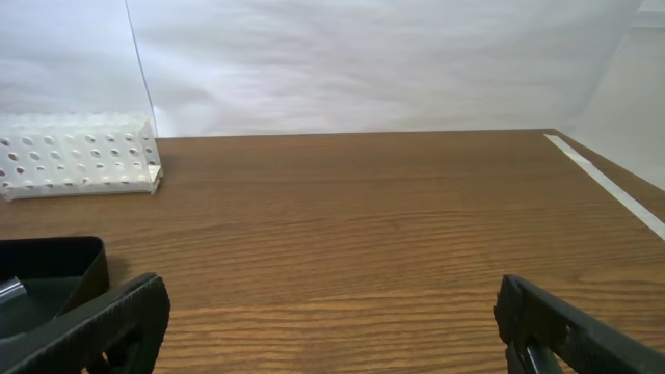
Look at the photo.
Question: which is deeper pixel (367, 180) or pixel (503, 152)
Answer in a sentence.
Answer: Pixel (503, 152) sits farther back.

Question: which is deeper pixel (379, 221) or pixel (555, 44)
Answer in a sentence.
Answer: Pixel (555, 44) sits farther back.

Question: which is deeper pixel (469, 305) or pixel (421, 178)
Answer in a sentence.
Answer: Pixel (421, 178) sits farther back.

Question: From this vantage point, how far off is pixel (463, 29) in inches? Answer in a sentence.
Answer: Its depth is about 22.4 in.

